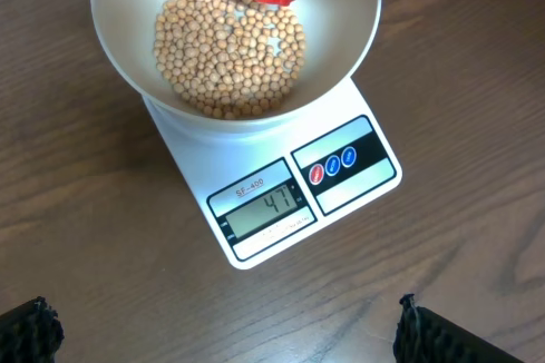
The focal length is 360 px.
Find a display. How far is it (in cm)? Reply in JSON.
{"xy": [275, 204], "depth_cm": 27.2}
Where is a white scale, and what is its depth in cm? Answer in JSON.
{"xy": [280, 180], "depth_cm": 27.3}
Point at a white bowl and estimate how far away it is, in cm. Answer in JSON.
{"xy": [340, 19], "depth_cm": 23.6}
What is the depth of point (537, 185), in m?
0.291
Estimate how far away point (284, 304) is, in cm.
27.7
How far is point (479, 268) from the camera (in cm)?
28.1
